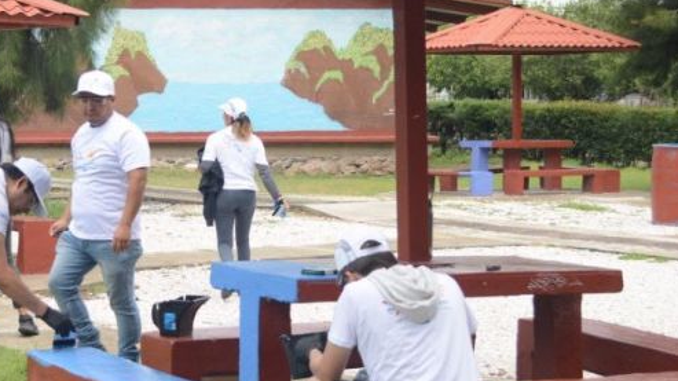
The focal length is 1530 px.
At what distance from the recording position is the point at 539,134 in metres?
37.3

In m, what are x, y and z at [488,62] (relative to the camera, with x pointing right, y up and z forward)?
(4.61, 3.95, 47.81)

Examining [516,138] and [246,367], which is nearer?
[246,367]

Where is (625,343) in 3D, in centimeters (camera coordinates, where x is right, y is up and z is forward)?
(136, -73, 743)

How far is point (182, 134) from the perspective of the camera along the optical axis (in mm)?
32267

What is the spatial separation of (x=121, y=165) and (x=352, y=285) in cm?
293

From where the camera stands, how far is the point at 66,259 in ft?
26.5

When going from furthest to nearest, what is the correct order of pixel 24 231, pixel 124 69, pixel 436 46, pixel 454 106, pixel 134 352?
pixel 454 106 → pixel 124 69 → pixel 436 46 → pixel 24 231 → pixel 134 352

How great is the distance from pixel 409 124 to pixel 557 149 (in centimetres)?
2165

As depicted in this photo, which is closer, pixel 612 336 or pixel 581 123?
pixel 612 336

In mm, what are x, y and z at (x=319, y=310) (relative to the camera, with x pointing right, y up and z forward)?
(-145, -899, 11510)

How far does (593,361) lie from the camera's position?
764 cm

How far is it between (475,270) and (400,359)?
1220 millimetres

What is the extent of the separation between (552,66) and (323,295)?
4237cm

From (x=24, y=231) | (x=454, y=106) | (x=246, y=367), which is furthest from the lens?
(x=454, y=106)

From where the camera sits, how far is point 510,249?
16061 mm

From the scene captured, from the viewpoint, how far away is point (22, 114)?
2595 centimetres

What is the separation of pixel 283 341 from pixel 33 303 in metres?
1.07

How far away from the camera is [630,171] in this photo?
115 feet

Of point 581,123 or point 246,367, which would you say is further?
point 581,123

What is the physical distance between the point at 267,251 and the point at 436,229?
3939 mm

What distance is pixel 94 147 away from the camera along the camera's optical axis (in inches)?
325

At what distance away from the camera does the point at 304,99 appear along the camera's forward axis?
3334cm
